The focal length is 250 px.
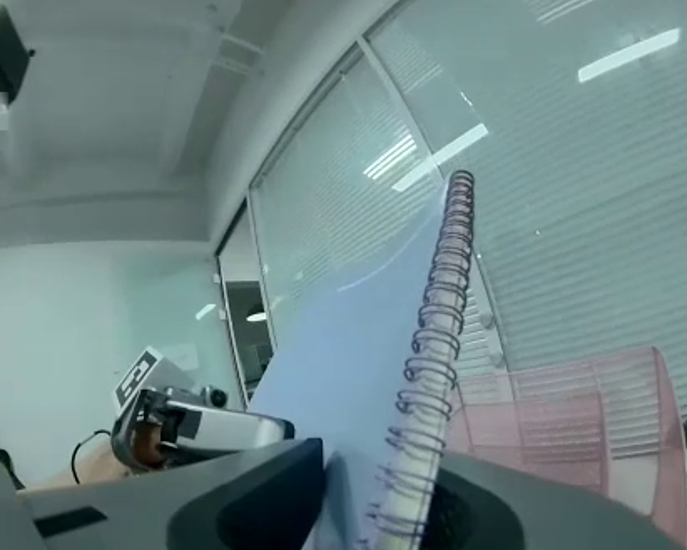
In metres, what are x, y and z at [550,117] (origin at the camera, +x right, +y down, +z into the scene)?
(0.470, -0.388, 0.456)

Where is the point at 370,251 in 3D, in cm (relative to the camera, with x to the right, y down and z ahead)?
(9.1, -8.1, 86.6)

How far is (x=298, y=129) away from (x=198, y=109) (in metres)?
1.50

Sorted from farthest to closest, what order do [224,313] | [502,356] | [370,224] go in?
[224,313] > [370,224] > [502,356]

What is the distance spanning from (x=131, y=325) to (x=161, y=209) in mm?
1141

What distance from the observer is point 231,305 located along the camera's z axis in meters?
2.16

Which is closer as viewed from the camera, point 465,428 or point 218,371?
point 465,428

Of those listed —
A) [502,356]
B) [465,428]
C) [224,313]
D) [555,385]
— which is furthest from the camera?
[224,313]

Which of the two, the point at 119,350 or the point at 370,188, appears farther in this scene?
the point at 119,350

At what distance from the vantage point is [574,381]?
0.27 metres

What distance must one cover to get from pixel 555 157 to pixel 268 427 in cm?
71.0

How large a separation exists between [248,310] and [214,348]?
0.50 meters

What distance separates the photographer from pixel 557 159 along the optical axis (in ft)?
1.49

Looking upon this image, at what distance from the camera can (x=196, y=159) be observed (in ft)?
7.99

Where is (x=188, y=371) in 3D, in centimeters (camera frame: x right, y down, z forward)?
(-119.8, 70.0, 166.0)

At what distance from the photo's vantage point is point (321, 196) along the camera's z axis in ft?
3.55

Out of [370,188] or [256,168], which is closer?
[370,188]

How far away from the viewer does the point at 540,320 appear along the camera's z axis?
0.47 meters

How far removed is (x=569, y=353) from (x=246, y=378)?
210.4cm

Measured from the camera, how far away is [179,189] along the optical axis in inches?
91.29

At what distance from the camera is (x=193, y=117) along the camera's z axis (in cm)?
191.6

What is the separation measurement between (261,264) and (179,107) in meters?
1.67

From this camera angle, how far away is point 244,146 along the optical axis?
5.614ft
